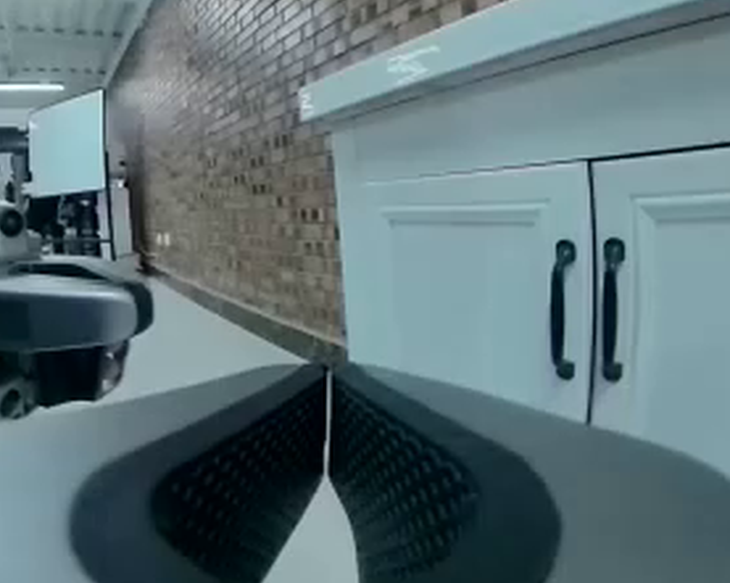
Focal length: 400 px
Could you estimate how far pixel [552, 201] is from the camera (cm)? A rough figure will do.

Approximately 34cm.

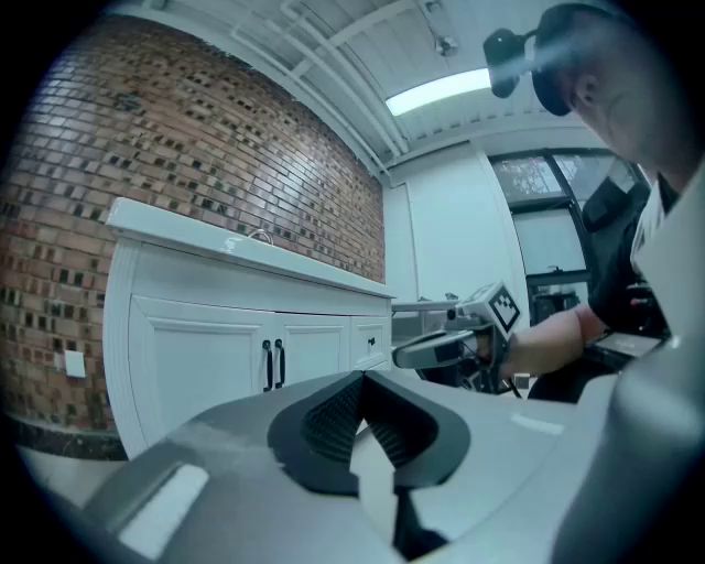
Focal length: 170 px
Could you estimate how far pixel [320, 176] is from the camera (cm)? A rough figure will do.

Approximately 116cm.

